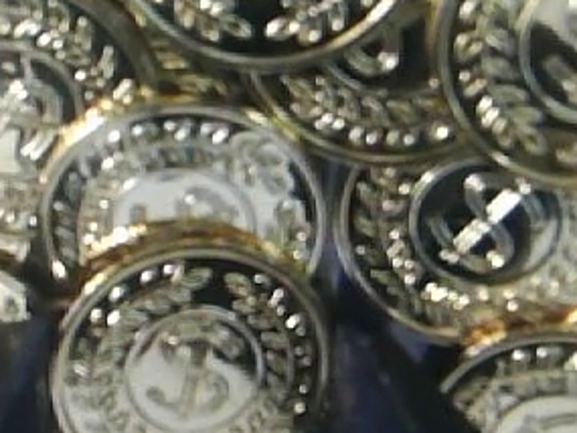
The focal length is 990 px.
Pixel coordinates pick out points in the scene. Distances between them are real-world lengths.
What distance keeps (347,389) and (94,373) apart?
31mm

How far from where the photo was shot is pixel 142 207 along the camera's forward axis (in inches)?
4.53

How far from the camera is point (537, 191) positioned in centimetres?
11.3

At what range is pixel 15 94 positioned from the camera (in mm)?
109

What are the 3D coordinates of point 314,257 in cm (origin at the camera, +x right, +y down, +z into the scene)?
(0.3, 0.5, 11.8)

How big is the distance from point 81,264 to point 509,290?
5.0 centimetres

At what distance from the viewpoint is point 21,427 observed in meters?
0.096

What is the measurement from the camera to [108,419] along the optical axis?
0.400ft

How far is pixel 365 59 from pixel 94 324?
0.145 feet

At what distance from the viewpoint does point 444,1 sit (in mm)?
102

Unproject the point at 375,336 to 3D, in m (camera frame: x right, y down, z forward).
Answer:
(0.010, 0.013, 0.115)

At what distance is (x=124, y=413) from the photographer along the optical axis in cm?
12.2

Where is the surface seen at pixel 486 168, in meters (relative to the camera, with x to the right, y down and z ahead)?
(0.022, -0.005, 0.113)

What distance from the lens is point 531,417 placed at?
0.410ft

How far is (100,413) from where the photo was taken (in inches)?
4.78

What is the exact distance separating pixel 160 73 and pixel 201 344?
3.3 cm

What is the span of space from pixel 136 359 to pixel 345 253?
0.028m
